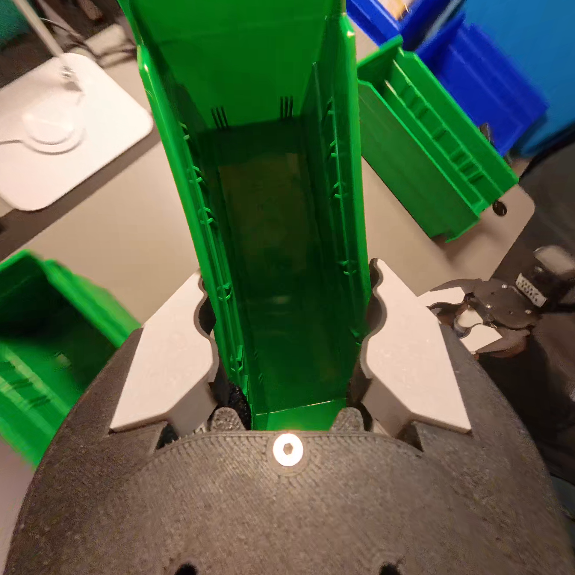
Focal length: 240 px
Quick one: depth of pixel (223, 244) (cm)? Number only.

16.2

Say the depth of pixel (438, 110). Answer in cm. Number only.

37.9

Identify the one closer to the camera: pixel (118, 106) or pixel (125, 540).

pixel (125, 540)

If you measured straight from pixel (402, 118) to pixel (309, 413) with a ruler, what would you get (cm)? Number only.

48.6

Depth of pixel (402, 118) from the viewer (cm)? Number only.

41.7

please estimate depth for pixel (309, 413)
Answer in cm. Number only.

20.9

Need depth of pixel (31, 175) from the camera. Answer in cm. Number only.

33.4

